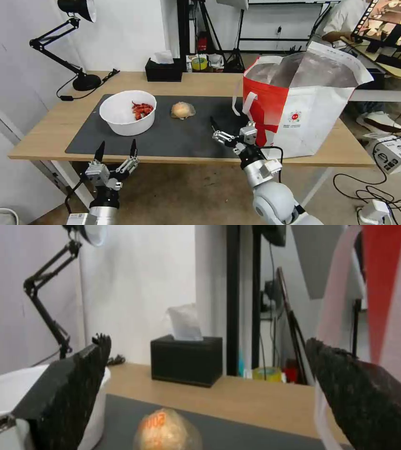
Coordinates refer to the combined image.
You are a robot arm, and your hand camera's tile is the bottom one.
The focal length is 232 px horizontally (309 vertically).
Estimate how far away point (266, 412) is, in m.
0.52
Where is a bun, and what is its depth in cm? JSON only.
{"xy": [167, 442], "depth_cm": 35.5}
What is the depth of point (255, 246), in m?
1.31
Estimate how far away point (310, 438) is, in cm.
42.4
